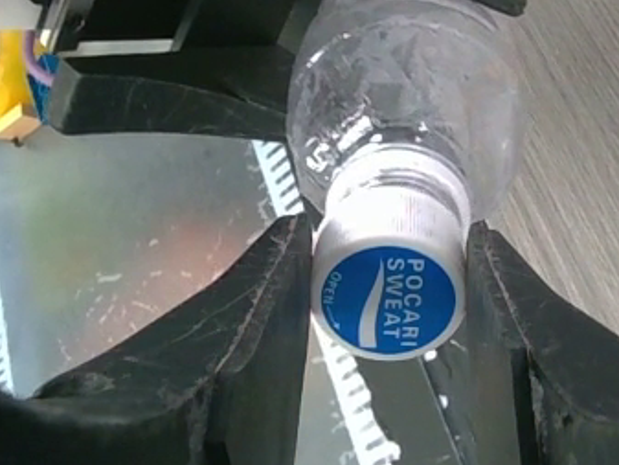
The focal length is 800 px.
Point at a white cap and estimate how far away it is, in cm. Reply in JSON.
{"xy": [392, 230], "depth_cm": 13.6}
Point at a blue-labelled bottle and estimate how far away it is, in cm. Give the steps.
Location: (403, 98)
Edge pixels: (288, 128), (500, 202)
Apparent span = √((500 - 288)² + (202 - 128)²) = 225 px
Physical span ≈ 5.7 cm
Depth = focal length × physical span / apparent span = 800 × 5.7 / 225 = 20.3 cm
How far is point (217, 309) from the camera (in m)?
0.10
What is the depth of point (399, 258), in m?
0.14
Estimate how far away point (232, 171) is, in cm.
57.9
